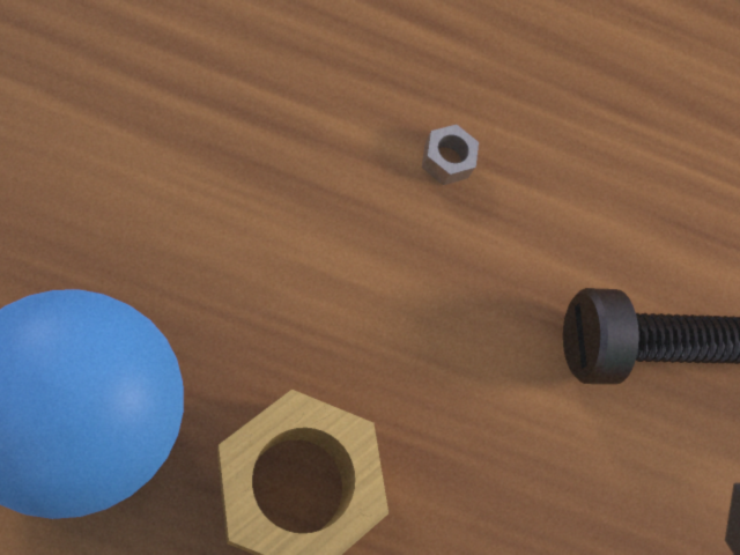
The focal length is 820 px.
The distance between the lens and the nut at column 459, row 146 is 21.4 cm.
Along the camera's viewing axis, the ball at column 63, row 404 is 13.6 cm out.
Seen from the camera, pixel column 205, row 202 lies at a depth of 19.9 cm.
Relative to the camera, the bolt at column 622, row 338 sits at a depth of 18.3 cm.
Along the camera's viewing axis, pixel column 439, row 191 is 21.2 cm out.
